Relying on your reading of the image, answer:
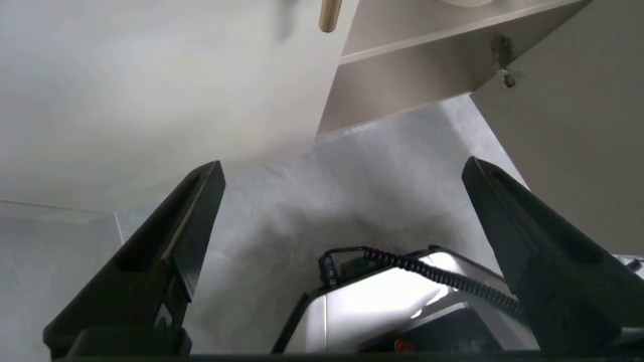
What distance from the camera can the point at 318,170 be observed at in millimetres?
748

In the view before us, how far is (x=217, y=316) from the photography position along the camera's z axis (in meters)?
0.68

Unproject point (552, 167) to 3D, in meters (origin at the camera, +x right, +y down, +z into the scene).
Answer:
(0.435, -0.032, 0.610)

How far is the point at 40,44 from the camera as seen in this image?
189 mm

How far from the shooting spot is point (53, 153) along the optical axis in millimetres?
327

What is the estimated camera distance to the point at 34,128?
0.27 metres

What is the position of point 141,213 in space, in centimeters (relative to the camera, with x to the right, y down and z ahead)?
(-37.5, 6.1, 67.9)

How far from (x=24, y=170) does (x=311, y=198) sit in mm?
493

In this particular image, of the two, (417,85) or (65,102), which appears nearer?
(65,102)

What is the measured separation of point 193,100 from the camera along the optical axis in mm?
320

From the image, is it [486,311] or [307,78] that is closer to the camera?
[307,78]

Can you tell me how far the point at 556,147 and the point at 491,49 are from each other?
21.9 cm

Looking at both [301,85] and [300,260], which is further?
[300,260]

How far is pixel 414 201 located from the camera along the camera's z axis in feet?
2.52

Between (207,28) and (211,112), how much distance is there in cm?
14.3

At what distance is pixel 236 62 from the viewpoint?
0.926 ft

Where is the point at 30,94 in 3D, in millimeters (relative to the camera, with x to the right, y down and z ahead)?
(-206, -64, 229)

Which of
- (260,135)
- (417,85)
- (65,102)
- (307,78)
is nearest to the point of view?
(65,102)

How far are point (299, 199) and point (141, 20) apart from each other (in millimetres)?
555

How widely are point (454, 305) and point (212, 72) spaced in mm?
469

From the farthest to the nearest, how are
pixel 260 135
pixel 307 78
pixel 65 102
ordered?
pixel 260 135, pixel 307 78, pixel 65 102

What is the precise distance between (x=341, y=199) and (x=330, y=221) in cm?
5.6

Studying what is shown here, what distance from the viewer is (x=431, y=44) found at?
2.299 feet
